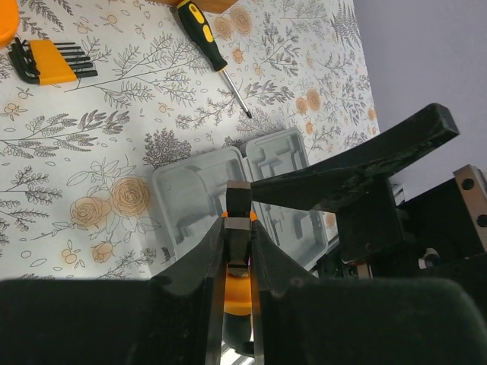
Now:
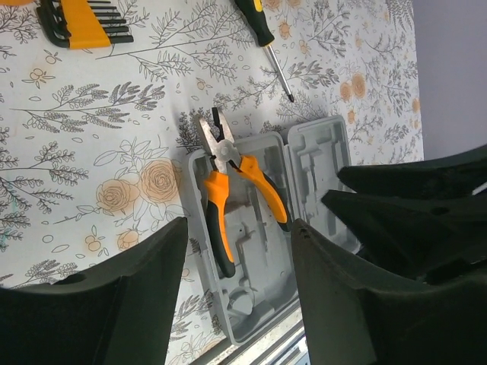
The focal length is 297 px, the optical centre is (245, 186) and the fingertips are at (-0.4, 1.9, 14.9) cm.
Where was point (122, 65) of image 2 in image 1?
[89, 96]
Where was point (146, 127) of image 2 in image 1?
[114, 148]
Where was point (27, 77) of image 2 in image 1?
[2, 111]
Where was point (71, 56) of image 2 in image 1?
[42, 91]
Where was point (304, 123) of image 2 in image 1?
[262, 137]
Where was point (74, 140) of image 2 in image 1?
[47, 164]
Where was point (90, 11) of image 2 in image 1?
[57, 52]
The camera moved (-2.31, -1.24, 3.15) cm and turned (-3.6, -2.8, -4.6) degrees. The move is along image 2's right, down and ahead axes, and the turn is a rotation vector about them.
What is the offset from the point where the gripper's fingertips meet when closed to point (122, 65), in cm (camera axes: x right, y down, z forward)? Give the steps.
Match in image 1: (89, 96)
Lens distortion: small, but the parallax is too slight for a reliable depth
Depth by eye ≈ 23.8 cm
Right of the camera = (x - centre x) · depth / focal length = (122 - 245) · 23.8 / 297 = -9.9 cm
Down from the camera = (y - centre y) · depth / focal length = (65 - 186) · 23.8 / 297 = -9.7 cm
From the fingertips = (right, down, depth) - fingertips = (-9.9, -9.7, 23.8) - (-0.4, 1.9, 14.9) = (-9.5, -11.6, 8.9) cm
Between the fingers? no
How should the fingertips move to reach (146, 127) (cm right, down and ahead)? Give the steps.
Match in image 1: (114, 148)
Lens distortion: small, but the parallax is too slight for a reliable depth
Depth by eye ≈ 25.2 cm
Right of the camera = (x - centre x) · depth / focal length = (146 - 245) · 25.2 / 297 = -8.4 cm
Down from the camera = (y - centre y) · depth / focal length = (127 - 186) · 25.2 / 297 = -5.0 cm
From the fingertips = (right, down, depth) - fingertips = (-8.4, -5.0, 25.2) - (-0.4, 1.9, 14.9) = (-8.0, -6.9, 10.3) cm
Between the fingers? no
